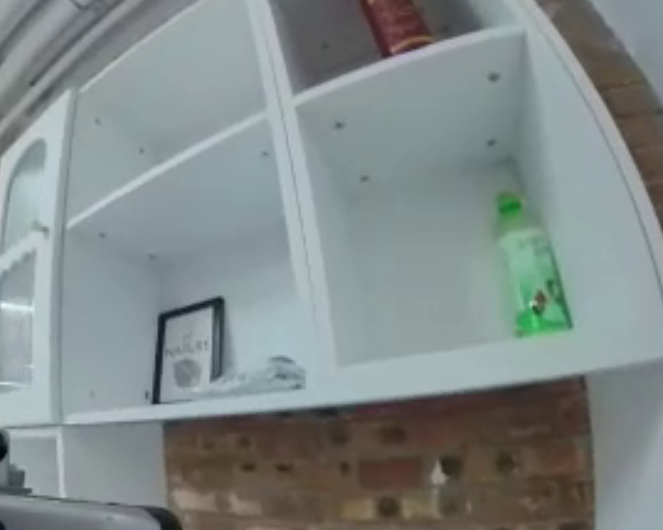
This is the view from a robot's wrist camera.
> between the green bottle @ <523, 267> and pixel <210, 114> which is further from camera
Pixel <210, 114>
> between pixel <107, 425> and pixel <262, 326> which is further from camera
Pixel <262, 326>
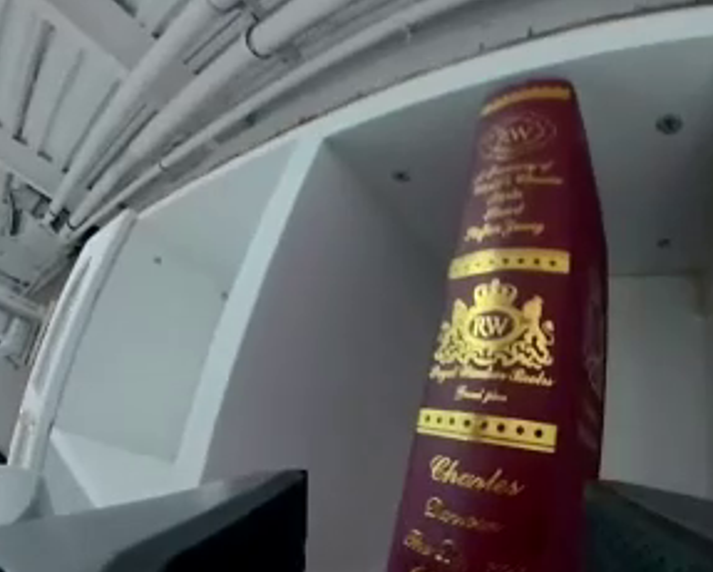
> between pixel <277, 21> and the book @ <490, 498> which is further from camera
Pixel <277, 21>
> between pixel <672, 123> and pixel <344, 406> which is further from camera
Pixel <344, 406>
